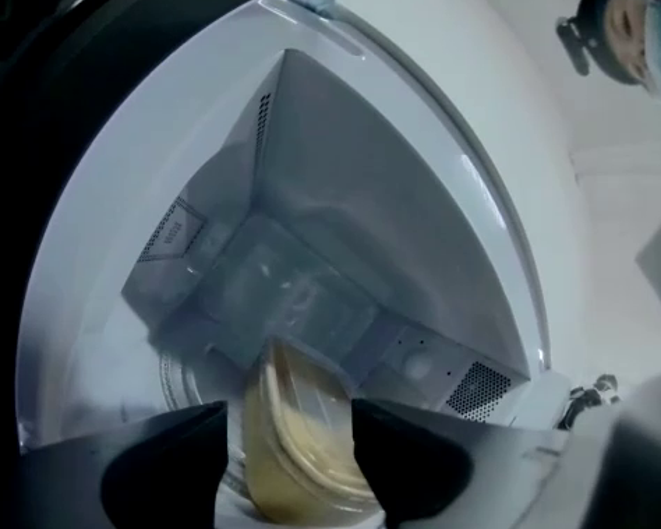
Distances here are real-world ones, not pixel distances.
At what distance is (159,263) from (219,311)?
157mm

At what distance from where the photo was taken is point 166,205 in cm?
5.7

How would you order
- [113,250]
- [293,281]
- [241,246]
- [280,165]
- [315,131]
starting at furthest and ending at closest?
[293,281] → [241,246] → [280,165] → [315,131] → [113,250]

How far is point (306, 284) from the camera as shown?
1.119ft

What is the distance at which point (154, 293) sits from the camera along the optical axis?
0.497 ft

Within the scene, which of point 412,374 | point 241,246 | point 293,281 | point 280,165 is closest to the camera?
point 280,165

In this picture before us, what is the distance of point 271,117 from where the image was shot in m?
0.091

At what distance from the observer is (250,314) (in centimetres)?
30.7

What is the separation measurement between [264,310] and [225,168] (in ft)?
0.812

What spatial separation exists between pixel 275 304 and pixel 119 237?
0.290m

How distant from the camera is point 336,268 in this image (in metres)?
0.341

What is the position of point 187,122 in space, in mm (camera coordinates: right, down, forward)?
(-38, -42, 46)

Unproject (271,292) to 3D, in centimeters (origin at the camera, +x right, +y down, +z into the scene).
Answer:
(-9.3, 4.3, 32.1)

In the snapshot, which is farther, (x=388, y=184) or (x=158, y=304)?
(x=158, y=304)

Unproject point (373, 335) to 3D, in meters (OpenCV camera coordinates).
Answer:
(0.076, 0.121, 0.353)

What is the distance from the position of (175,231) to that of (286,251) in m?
0.191

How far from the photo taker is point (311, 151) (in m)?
0.108

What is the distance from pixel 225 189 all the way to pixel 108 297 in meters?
0.130

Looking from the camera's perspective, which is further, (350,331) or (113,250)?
(350,331)

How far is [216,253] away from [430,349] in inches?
12.57

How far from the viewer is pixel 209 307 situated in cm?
27.8

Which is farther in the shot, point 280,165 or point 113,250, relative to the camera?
point 280,165

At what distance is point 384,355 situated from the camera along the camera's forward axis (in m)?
0.307
